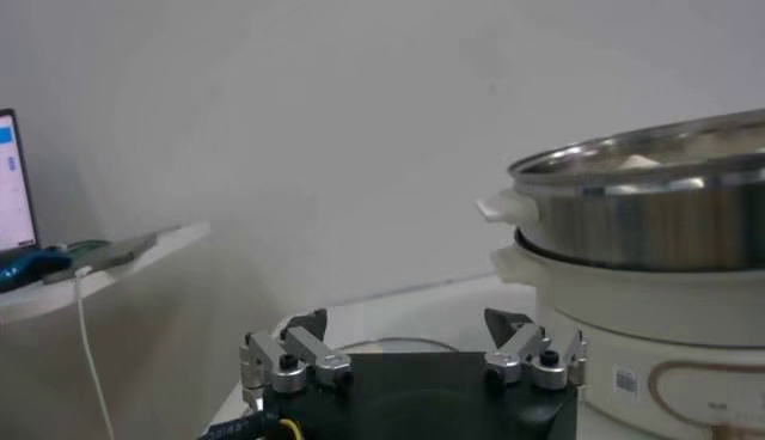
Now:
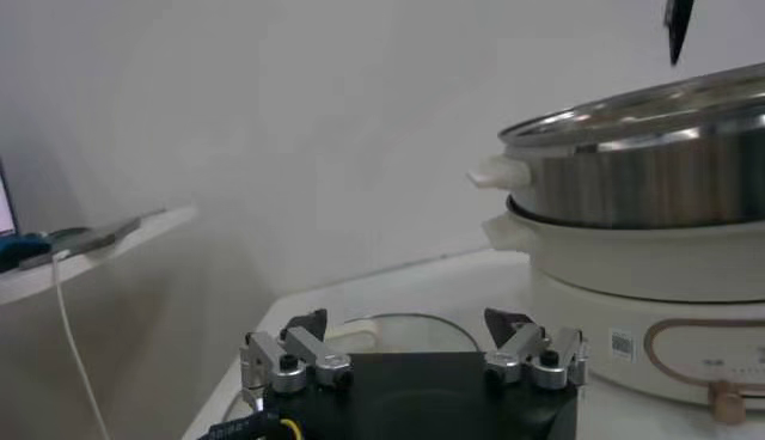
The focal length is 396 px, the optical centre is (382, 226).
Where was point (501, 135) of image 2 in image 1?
[510, 170]
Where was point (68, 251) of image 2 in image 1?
[90, 267]
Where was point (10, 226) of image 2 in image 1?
[30, 237]
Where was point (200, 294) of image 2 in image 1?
[208, 309]
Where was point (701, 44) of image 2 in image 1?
[708, 82]
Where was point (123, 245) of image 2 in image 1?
[140, 262]
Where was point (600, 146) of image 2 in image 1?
[607, 189]
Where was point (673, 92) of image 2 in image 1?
[680, 132]
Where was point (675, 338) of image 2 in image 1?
[680, 380]
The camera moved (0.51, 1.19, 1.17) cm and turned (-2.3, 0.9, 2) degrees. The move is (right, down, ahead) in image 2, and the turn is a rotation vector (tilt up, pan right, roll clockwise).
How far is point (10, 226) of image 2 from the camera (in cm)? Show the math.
Match in image 1: (30, 237)
Lens distortion: small
Without the rotation = (30, 237) rotated by (2.3, -0.9, -2) degrees = (19, 234)
Parallax in x = 19 - 10 = 9 px, too small to triangulate
Depth ≈ 65.1 cm
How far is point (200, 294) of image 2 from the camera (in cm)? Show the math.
Match in image 1: (208, 309)
Lens distortion: small
Without the rotation = (208, 309) rotated by (2.3, -0.9, -2) degrees = (205, 299)
Parallax in x = 205 - 200 = 5 px, too small to triangulate
Depth ≈ 78.5 cm
